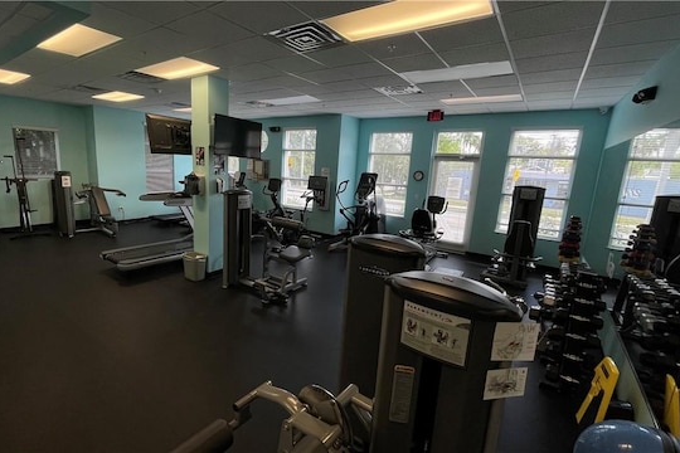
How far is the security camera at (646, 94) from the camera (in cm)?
321.1
